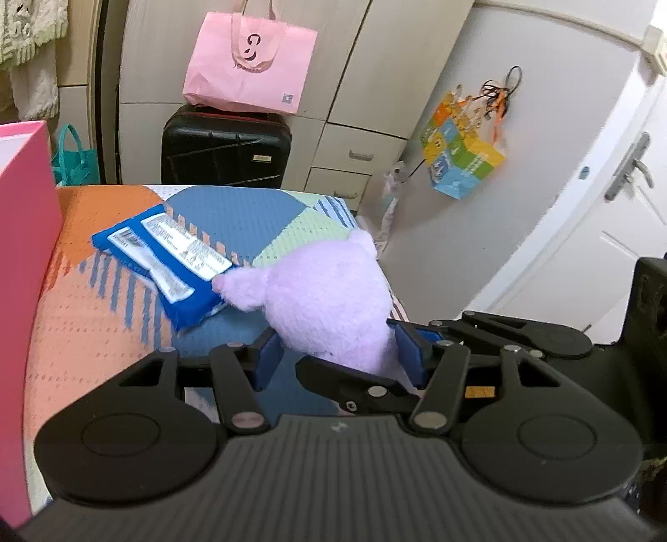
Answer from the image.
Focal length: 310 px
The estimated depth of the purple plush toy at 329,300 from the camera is 14.1 cm.
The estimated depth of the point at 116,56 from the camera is 73.6 cm.
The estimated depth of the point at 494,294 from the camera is 78.4 cm.
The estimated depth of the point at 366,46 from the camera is 80.4 cm.
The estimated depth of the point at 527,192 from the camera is 63.3 cm.
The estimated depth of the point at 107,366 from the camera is 15.9 cm.
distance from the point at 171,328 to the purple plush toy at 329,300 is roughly 13.5 cm
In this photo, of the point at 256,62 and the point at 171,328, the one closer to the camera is the point at 171,328.
